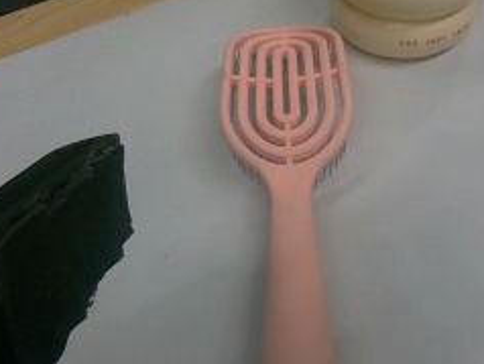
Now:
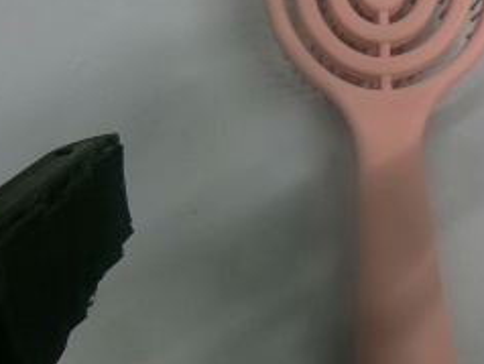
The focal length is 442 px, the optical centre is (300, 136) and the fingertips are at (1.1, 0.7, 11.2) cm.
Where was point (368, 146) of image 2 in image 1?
[277, 197]
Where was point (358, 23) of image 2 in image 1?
[273, 129]
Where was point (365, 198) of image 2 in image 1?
[274, 231]
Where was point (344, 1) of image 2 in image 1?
[265, 119]
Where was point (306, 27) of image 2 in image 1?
[243, 133]
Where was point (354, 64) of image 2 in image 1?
[270, 150]
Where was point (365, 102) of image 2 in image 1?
[276, 172]
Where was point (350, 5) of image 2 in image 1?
[268, 121]
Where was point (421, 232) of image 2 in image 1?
[312, 253]
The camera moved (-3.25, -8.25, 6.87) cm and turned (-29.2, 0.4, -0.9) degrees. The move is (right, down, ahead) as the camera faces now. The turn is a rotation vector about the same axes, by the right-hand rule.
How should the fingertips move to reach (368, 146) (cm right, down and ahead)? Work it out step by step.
Same point in image 1: (277, 197)
Lens distortion: small
With the camera's turn undone = (277, 197) rotated by (29.2, -0.4, 0.9) degrees = (273, -37)
Shift in y = -37 - 146 = -183 px
Pixels from centre = -37 - 136 = -173 px
Depth = (focal length * move down - pixels from centre * move ahead) / shift = (442 * (-8.25) - (-173) * 6.87) / (-183) = (-3646.5 - (-1188.51)) / (-183) = -2457.99 / (-183) = 13.4 cm
Right of the camera = (x - centre x) * depth / focal length = (368 - 300) * 13.4 / 442 = 2.1 cm
Down from the camera = (y - centre y) * depth / focal length = (146 - 136) * 13.4 / 442 = 0.3 cm
Offset = (right, down, depth) - fingertips = (2.1, 0.3, 13.4) - (1.1, 0.7, 11.2) = (1.0, -0.4, 2.2) cm
Would closing now pinch that exact spot? no
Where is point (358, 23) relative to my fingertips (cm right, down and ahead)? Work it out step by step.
Same point in image 1: (273, 129)
Lens distortion: small
With the camera's turn undone = (273, 129) rotated by (29.2, -0.4, 0.9) degrees = (267, -121)
Shift in y = -121 - 23 = -144 px
Pixels from centre = -121 - 136 = -257 px
Depth = (focal length * move down - pixels from centre * move ahead) / shift = (442 * (-8.25) - (-257) * 6.87) / (-144) = (-3646.5 - (-1765.59)) / (-144) = -1880.91 / (-144) = 13.1 cm
Right of the camera = (x - centre x) * depth / focal length = (358 - 300) * 13.1 / 442 = 1.7 cm
Down from the camera = (y - centre y) * depth / focal length = (23 - 136) * 13.1 / 442 = -3.3 cm
Offset = (right, down, depth) - fingertips = (1.7, -3.3, 13.1) - (1.1, 0.7, 11.2) = (0.6, -4.0, 1.9) cm
Would closing now pinch that exact spot? no
